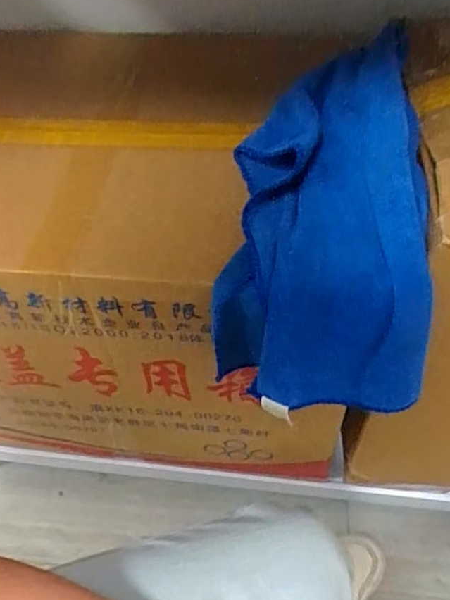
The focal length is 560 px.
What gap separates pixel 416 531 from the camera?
90.0 cm

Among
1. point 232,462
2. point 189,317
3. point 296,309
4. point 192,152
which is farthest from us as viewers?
point 232,462

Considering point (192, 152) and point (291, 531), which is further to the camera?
point (192, 152)

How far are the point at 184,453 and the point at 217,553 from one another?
390mm

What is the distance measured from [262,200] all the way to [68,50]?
391mm

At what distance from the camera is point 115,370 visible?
60.0 centimetres

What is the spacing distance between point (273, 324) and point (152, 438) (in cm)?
34.9

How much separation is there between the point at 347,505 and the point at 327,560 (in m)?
0.576

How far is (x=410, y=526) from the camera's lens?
904mm

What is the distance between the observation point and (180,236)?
505mm

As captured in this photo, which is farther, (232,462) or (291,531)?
(232,462)

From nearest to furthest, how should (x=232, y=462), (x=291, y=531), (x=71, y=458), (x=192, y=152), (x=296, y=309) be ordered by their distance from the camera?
(x=291, y=531) < (x=296, y=309) < (x=192, y=152) < (x=232, y=462) < (x=71, y=458)

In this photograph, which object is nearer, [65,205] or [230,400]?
[65,205]

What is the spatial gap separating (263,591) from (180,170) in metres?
0.389

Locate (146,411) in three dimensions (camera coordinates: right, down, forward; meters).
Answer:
(-0.096, 0.137, 0.676)

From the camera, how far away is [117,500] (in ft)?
3.173

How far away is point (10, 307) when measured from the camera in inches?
20.63

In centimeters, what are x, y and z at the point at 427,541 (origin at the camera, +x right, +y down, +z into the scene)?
(32.6, 38.9, 89.3)

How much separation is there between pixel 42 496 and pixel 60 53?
71.7 centimetres

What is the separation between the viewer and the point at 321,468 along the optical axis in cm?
77.7

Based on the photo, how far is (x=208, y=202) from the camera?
525mm

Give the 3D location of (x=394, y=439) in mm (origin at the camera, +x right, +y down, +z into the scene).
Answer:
(208, 172, 683)

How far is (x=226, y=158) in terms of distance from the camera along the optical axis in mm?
553
